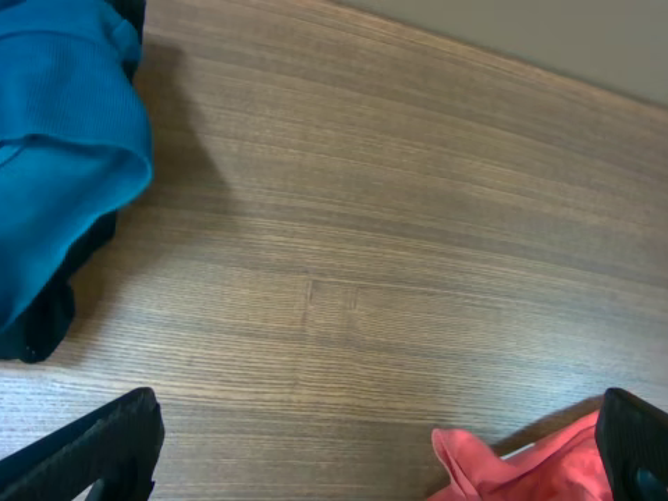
- From where this photo was taken, how far away is the red cloth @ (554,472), in cm? Reply in plain English.
- The estimated depth of the red cloth from the camera is 34.2 centimeters.
- Where does the blue garment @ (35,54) lie vertically with respect to the gripper's line of approach, according to the wrist camera, in cm? Reply in plain English.
- In gripper coordinates, the vertical delta from the gripper's pointing axis to the blue garment is 6.2 centimeters up.
- Tell me how to nudge the arm so it's aiming right at the red cloth. In cm, please. Reply in plain English.
- To aim the arm at the red cloth, jog it 13.1 centimeters to the right and 23.0 centimeters down.
- Which side of the fingers is the blue garment on, and how far over, in cm? Reply in plain English.
- To line the gripper up with the blue garment, it needs to move 18.7 centimeters to the left.
- Approach-axis distance from fingertips to the blue garment, please. In cm, please. Reply in plain English.
- Along the gripper's pointing direction, the blue garment lies ahead of the fingertips by 19.2 centimeters.
